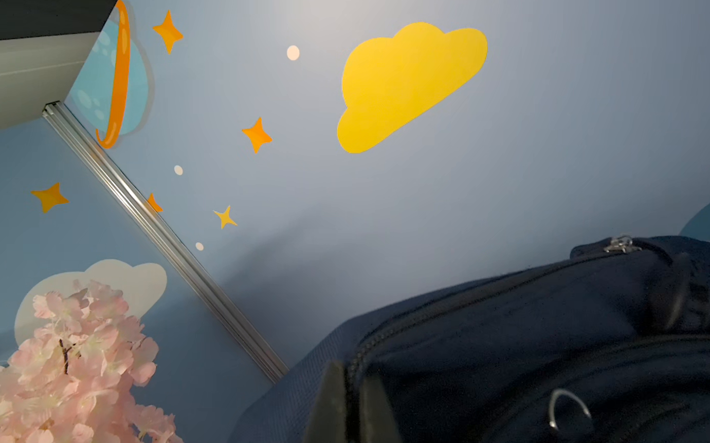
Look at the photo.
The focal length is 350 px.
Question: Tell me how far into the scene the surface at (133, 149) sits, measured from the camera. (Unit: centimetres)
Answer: 70.4 cm.

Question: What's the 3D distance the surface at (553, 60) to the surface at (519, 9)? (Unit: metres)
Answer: About 0.072 m.

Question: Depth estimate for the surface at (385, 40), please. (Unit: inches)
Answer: Estimated at 18.5 in.

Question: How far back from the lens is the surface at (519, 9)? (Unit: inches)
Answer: The surface at (519, 9) sits about 16.3 in away.

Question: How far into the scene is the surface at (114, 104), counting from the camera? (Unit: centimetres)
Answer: About 66.4 cm.

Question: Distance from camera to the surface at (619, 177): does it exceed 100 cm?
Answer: nope

